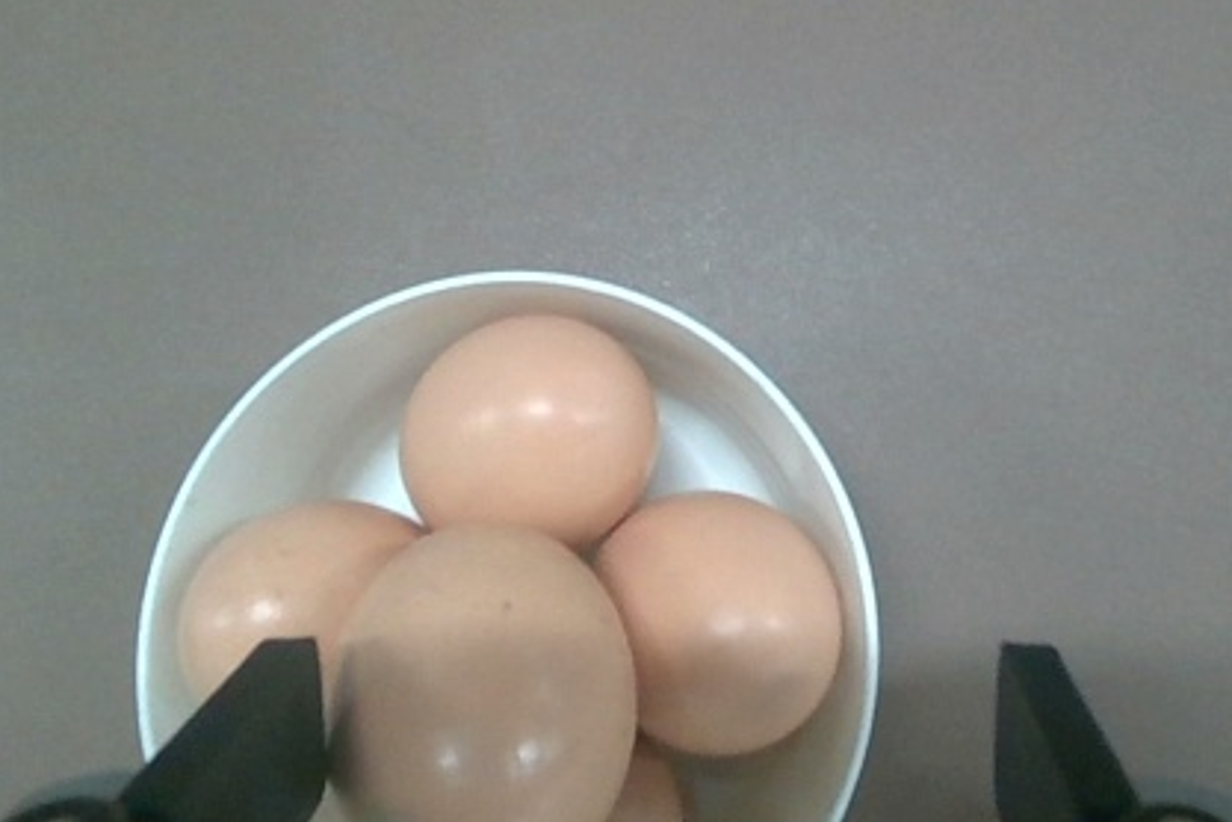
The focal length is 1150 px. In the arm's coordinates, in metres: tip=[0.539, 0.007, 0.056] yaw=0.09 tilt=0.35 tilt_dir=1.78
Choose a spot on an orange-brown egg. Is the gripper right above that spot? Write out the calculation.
Orange-brown egg: pixel (725, 595)
Going straight down, the gripper lands at: (681, 668)
Error right in the picture ~ 0.007 m
Error up in the picture ~ 0.011 m
Picture right, in the arm's axes = (cos(yaw), sin(yaw)) = (cos(0.09), sin(0.09)) = (0.996, 0.090)
Picture up, in the arm's axes = (-sin(yaw), cos(yaw)) = (-0.090, 0.996)
Move = error right * picture right + error up * picture up = 0.007 * (0.996, 0.090) + 0.011 * (-0.090, 0.996) = (0.006, 0.012) m
Target = tip + move = (0.539, 0.007) + (0.006, 0.012) = (0.545, 0.019) m
Length of the move = sqrt(0.006**2 + 0.012**2) = 0.013 m
Lined up (within 0.02 m)? 0.013 < 0.02, so yes
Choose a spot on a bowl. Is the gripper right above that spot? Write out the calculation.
Bowl: pixel (311, 433)
Going straight down, the gripper lands at: (681, 668)
Error right in the picture ~ -0.067 m
Error up in the picture ~ 0.039 m
Picture right, in the arm's axes = (cos(yaw), sin(yaw)) = (cos(0.09), sin(0.09)) = (0.996, 0.090)
Picture up, in the arm's axes = (-sin(yaw), cos(yaw)) = (-0.090, 0.996)
Move = error right * picture right + error up * picture up = -0.067 * (0.996, 0.090) + 0.039 * (-0.090, 0.996) = (-0.070, 0.033) m
Target = tip + move = (0.539, 0.007) + (-0.070, 0.033) = (0.469, 0.040) m
Length of the move = sqrt((-0.070)**2 + 0.033**2) = 0.077 m
Lined up (within 0.02 m)? 0.077 >= 0.02, so no
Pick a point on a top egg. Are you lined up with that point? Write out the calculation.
Top egg: pixel (527, 427)
Going straight down, the gripper lands at: (681, 668)
Error right in the picture ~ -0.026 m
Error up in the picture ~ 0.037 m
Picture right, in the arm's axes = (cos(yaw), sin(yaw)) = (cos(0.09), sin(0.09)) = (0.996, 0.090)
Picture up, in the arm's axes = (-sin(yaw), cos(yaw)) = (-0.090, 0.996)
Move = error right * picture right + error up * picture up = -0.026 * (0.996, 0.090) + 0.037 * (-0.090, 0.996) = (-0.029, 0.035) m
Target = tip + move = (0.539, 0.007) + (-0.029, 0.035) = (0.510, 0.042) m
Length of the move = sqrt((-0.029)**2 + 0.035**2) = 0.045 m
Lined up (within 0.02 m)? 0.045 >= 0.02, so no
